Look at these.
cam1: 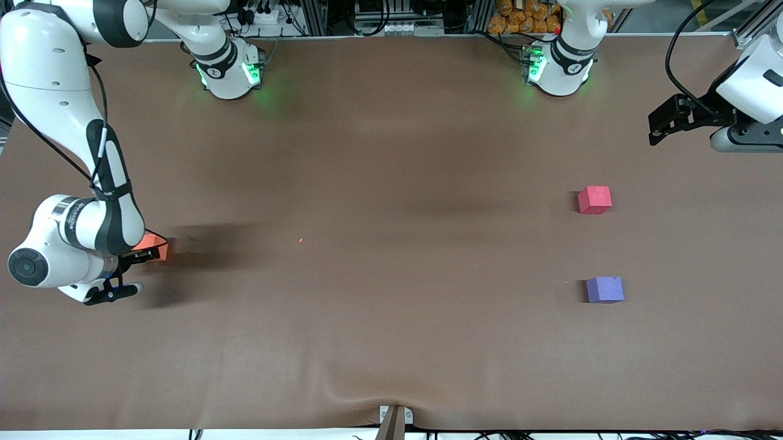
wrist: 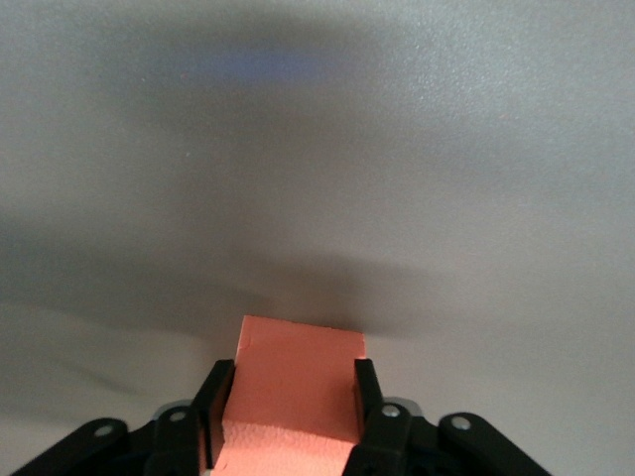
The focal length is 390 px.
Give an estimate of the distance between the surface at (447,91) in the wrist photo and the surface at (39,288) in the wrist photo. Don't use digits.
One hundred ninety-seven millimetres.
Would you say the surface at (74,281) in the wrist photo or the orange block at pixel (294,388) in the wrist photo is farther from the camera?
The surface at (74,281) in the wrist photo.
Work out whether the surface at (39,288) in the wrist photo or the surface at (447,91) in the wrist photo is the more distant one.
The surface at (39,288) in the wrist photo.
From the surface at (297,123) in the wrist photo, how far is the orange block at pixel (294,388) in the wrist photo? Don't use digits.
One hundred one millimetres.
